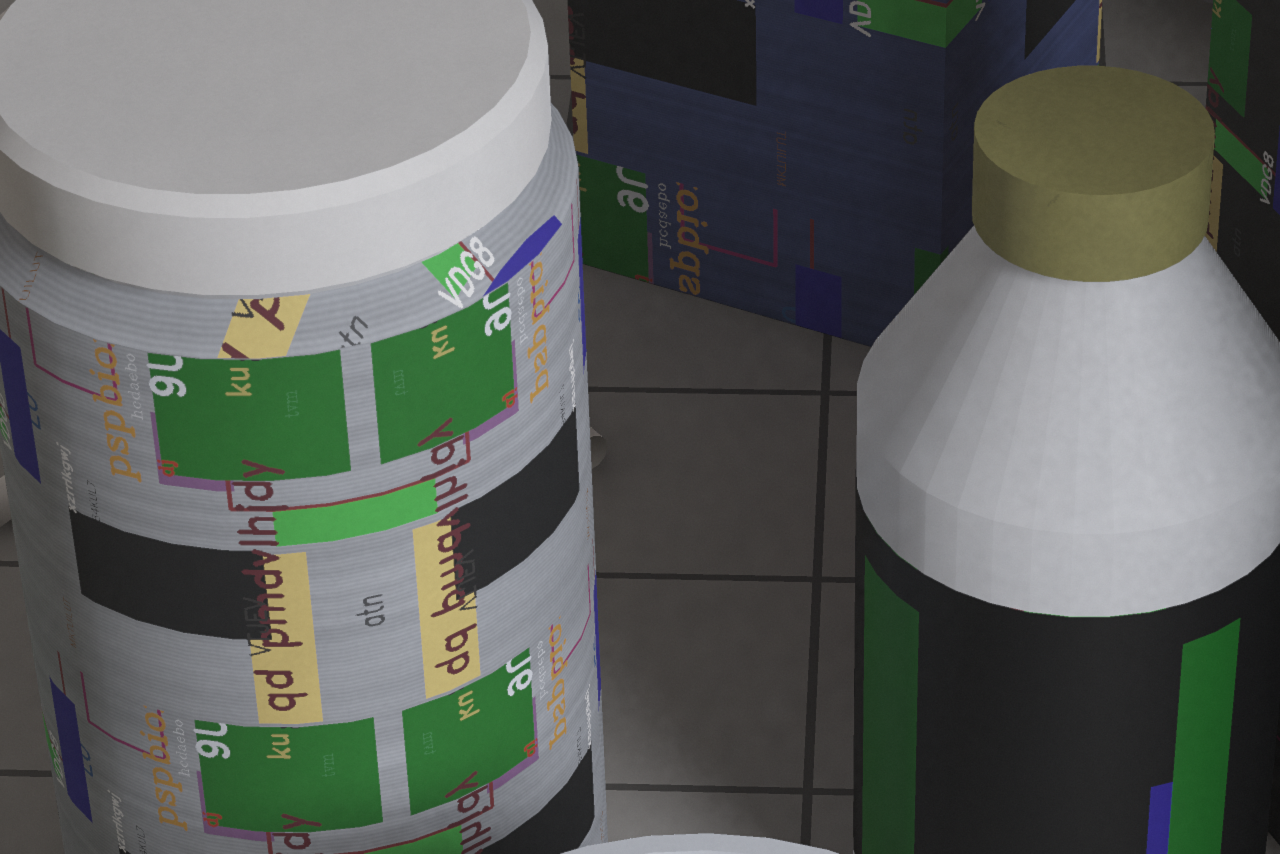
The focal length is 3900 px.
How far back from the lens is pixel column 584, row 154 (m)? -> About 0.691 meters
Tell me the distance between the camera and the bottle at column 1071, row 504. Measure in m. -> About 0.490 meters
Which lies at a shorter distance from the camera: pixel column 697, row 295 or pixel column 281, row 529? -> Pixel column 281, row 529
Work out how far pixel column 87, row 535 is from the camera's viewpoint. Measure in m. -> About 0.489 meters
